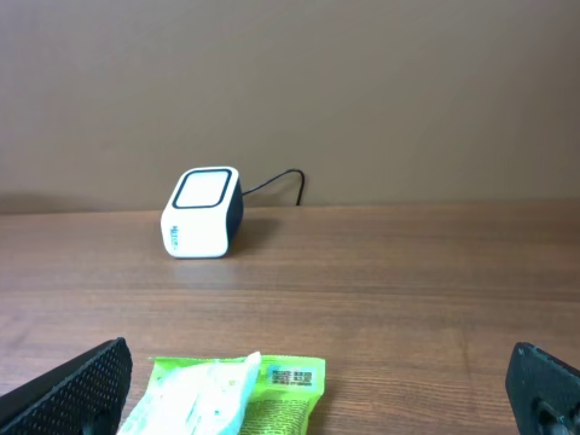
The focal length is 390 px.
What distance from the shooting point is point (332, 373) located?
1.068 ft

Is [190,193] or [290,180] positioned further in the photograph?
[290,180]

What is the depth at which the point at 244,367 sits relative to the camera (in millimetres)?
281

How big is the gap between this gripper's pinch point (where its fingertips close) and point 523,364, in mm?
47

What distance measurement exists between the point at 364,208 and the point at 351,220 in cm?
4.6

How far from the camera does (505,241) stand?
472mm

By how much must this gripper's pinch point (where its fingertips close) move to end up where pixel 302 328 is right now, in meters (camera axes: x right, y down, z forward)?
(0.006, 0.073, 0.288)

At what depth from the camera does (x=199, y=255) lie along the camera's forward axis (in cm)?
52.8

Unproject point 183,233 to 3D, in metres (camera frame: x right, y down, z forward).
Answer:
(-0.137, 0.021, 0.518)

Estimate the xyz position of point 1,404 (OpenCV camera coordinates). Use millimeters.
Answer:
(-46, 30, 66)

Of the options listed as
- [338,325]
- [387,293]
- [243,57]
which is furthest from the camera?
[243,57]

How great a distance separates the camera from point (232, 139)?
63.0cm

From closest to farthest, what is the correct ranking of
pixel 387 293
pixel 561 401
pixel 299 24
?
pixel 561 401 → pixel 387 293 → pixel 299 24

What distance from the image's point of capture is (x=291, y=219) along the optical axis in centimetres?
60.6

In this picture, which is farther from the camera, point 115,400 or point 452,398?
point 452,398

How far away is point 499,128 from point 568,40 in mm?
132

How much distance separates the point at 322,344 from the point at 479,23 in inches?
17.44

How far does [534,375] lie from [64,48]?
0.729m

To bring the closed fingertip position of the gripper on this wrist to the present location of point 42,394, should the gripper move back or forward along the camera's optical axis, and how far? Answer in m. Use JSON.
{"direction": "back", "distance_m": 0.025}

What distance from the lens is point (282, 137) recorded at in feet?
2.003

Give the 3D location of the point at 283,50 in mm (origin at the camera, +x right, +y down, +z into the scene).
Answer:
(-8, -236, 552)

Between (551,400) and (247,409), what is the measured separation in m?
0.242

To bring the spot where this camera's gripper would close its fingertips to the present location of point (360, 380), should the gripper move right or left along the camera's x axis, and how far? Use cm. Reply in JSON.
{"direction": "right", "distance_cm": 5.1}

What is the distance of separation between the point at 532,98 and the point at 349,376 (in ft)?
1.473

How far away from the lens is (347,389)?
30.8 cm

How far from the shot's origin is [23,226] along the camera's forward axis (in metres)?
0.718

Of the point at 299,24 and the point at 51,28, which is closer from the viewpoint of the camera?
the point at 299,24
